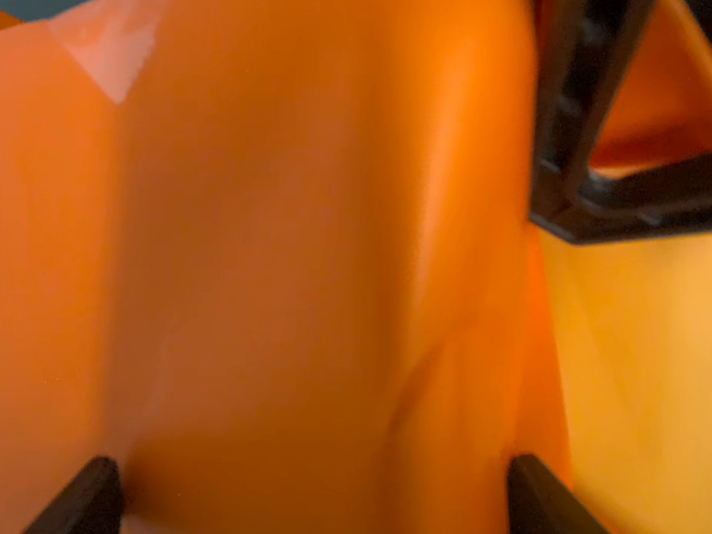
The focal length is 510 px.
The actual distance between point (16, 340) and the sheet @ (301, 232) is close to 7 cm.
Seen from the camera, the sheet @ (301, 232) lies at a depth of 7 cm.
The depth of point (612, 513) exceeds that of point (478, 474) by 5 cm.
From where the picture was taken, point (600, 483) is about 13 cm away.
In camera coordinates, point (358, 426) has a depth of 8 cm.
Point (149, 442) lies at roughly 9 cm from the camera.
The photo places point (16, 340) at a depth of 11 cm.
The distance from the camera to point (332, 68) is 7 cm.
